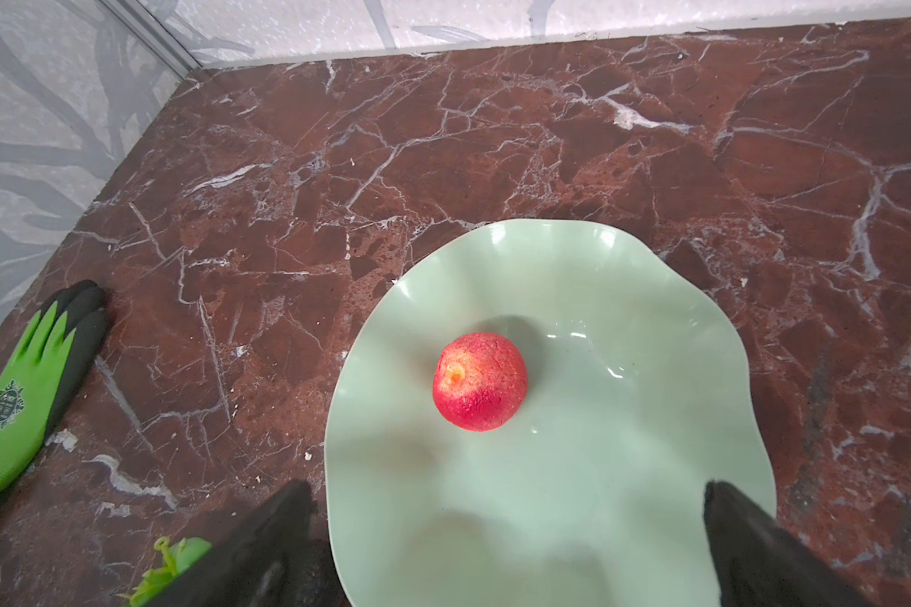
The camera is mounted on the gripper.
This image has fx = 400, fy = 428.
Input: Do you think the red fruit at (479, 391) is narrow enough for the gripper fingers if they open to 23 mm?
Output: no
Input: The fruit bowl at (534, 520) is the goal: which vertical direction on screen gets the red fruit at (479, 391) there?
Output: down
